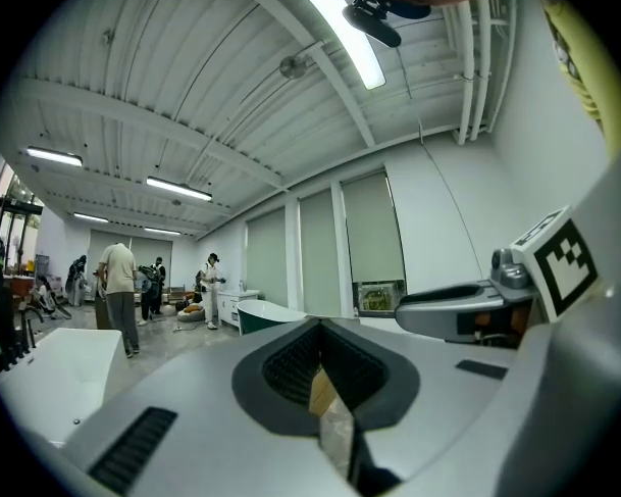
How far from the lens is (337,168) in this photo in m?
2.308

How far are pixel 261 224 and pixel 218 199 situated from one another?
120.3 cm

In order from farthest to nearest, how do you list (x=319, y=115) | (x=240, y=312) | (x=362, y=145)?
(x=240, y=312)
(x=362, y=145)
(x=319, y=115)

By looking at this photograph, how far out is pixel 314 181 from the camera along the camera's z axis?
8.371 feet

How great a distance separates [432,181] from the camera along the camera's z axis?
4.890 feet

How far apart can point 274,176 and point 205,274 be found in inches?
98.97

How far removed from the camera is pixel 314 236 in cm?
264.4

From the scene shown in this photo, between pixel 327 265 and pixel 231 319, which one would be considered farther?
pixel 231 319

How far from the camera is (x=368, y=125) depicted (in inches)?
62.33

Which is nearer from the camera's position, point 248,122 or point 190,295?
point 248,122

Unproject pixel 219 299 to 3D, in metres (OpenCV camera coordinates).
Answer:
(-2.010, 1.135, 3.070)

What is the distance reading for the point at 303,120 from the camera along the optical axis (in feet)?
5.165

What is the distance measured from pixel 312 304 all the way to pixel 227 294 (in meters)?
1.768

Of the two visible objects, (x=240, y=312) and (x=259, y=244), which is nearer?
(x=240, y=312)

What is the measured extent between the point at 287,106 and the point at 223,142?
3.388 ft

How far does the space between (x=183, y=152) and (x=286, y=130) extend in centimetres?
159.5

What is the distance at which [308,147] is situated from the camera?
2041 mm

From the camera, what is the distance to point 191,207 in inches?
134.06

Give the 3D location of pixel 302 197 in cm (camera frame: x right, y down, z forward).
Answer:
(-16.0, -98.6, 288.2)

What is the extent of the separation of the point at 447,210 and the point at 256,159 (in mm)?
2761

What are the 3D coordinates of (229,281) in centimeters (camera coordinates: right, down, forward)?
(-213.1, 86.9, 379.6)

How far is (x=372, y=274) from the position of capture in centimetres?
202.8

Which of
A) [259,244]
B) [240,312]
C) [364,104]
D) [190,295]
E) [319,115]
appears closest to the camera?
[364,104]
